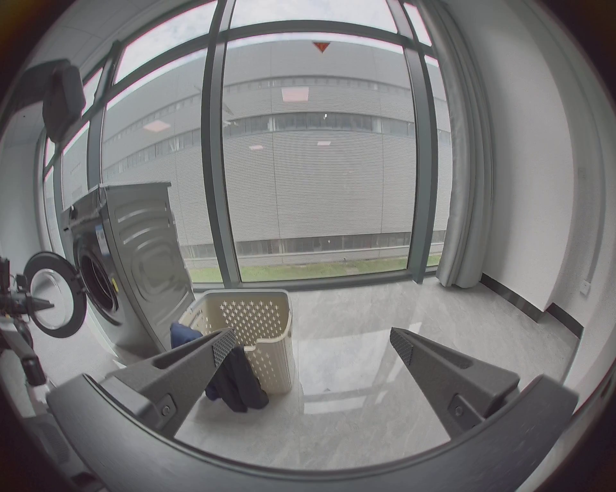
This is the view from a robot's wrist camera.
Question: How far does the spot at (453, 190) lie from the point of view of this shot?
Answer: 0.905 m

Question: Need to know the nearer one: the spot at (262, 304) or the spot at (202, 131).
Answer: the spot at (262, 304)

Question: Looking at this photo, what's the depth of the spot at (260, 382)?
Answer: 0.473 m

